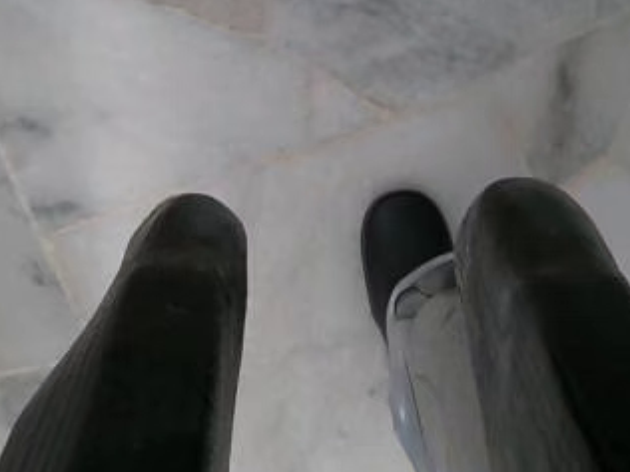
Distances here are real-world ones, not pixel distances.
distance between the spot at (0,269) and the spot at (54,56): 18cm.
spatial distance the spot at (379,200) to the spot at (613,291): 54cm.
3D distance between the spot at (333,241) and the spot at (30,140): 25cm.
depth reading for the spot at (511,12): 61cm.
the spot at (333,241)-the spot at (613,291) closer to camera: The spot at (613,291).
viewer distance to the spot at (379,200): 62cm.
